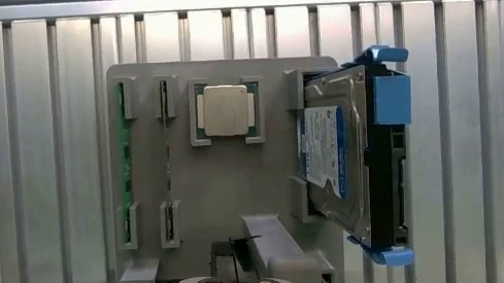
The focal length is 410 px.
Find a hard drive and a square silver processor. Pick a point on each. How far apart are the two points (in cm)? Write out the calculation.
Hard drive: at (355, 115), depth ≈ 23.1 cm
Square silver processor: at (225, 112), depth ≈ 35.1 cm
Gap in the image plane ≈ 7.1 cm
Depth gap = 35.1 - 23.1 = 12.0 cm
Straight-line distance = √(gap in the image plane² + depth gap²) = √(7.1² + 12.0²) = 13.9 cm
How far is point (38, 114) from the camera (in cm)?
36.6
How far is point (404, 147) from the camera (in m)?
0.221
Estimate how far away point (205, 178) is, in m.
0.364
